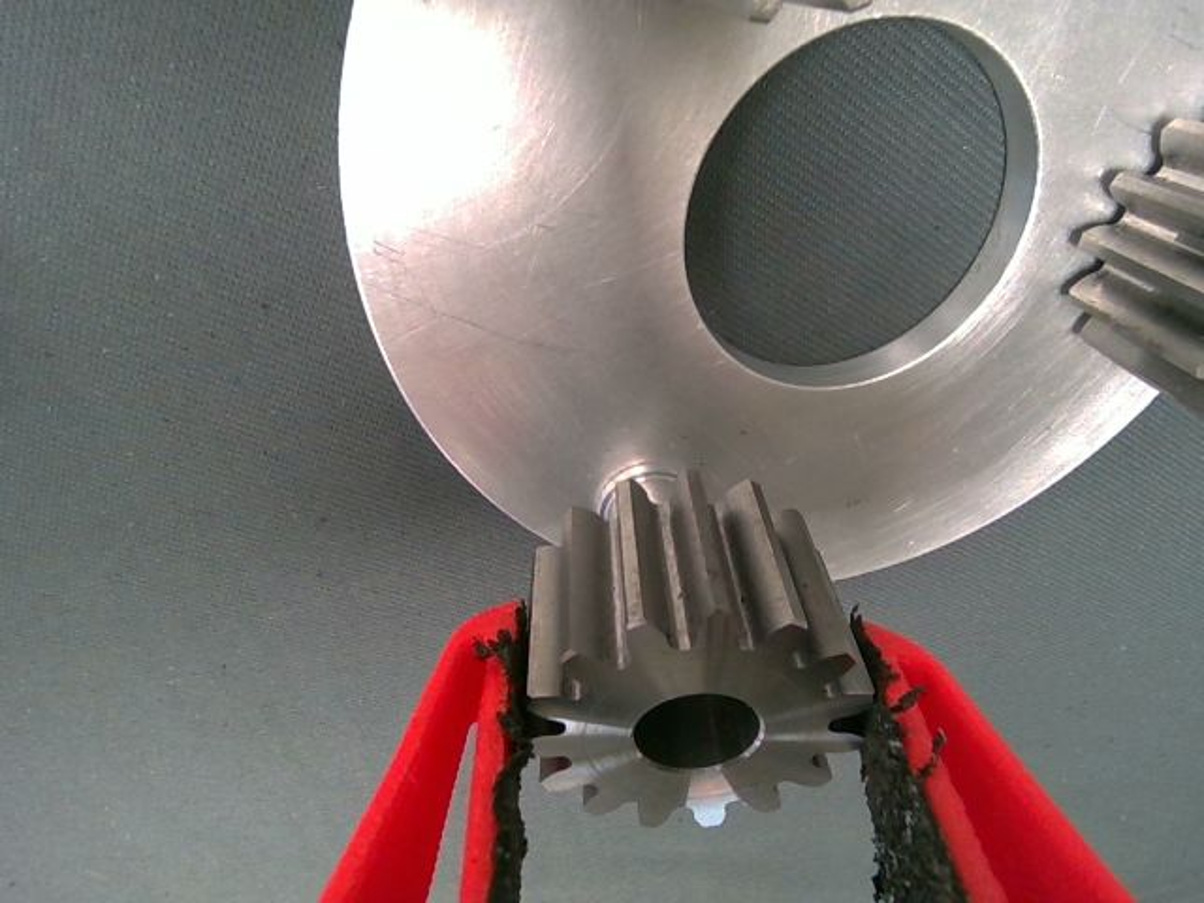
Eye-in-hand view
Seen from the camera, the gear near column 697, row 672 lies at a depth of 3 inches.
